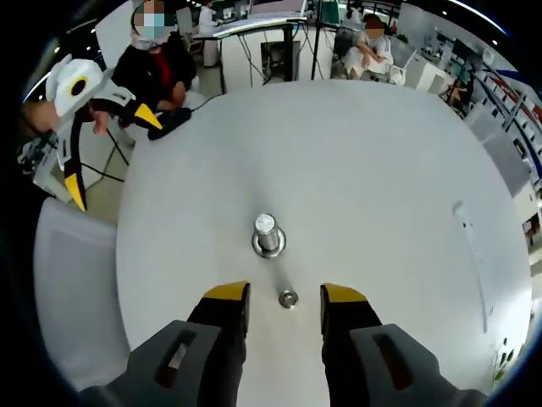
Input: From this vantage point, how far off is the surface at (336, 245)? Measure in centimeters. Tell me briefly.
Output: Somewhere near 19.8 cm.
Input: By how much does the camera's distance to the surface at (152, 197) exceed its distance to the surface at (185, 285)? Measure in centimeters. Tell me briefly.
Output: By about 6.0 cm.
Input: I'm checking: the surface at (229, 213) further than 40 cm from the camera?
Output: No.
Input: Which of the two, the surface at (320, 342) or the surface at (419, 255), is further from the camera? Tell me briefly.
Output: Looks like the surface at (419, 255).
